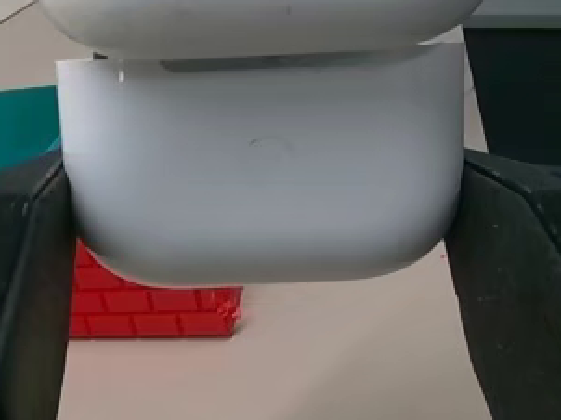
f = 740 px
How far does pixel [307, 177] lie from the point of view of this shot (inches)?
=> ~3.4 inches
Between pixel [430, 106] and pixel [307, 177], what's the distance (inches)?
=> ~0.6 inches
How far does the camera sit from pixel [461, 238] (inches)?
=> ~3.7 inches
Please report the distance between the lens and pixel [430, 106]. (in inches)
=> ~3.4 inches
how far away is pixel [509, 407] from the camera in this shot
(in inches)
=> ~3.3 inches
